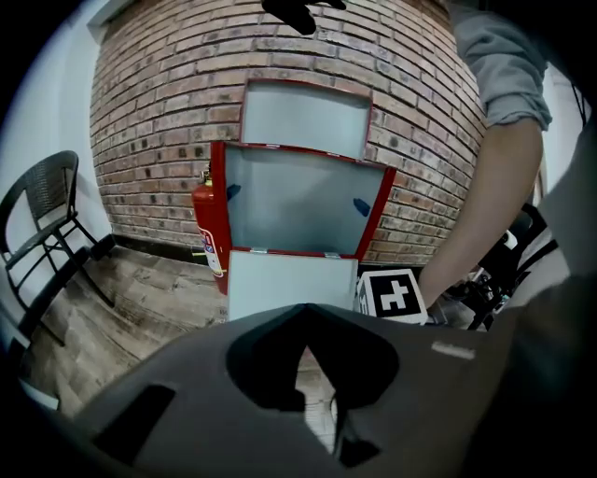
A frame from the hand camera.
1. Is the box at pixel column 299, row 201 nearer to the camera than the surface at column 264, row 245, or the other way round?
The box at pixel column 299, row 201.
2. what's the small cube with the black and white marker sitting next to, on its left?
the open red case
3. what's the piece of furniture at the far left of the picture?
a black chair
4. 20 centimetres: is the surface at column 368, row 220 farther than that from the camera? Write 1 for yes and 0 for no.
1
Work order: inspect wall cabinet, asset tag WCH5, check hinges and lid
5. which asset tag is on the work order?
WCH5
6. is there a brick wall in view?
yes, at the back
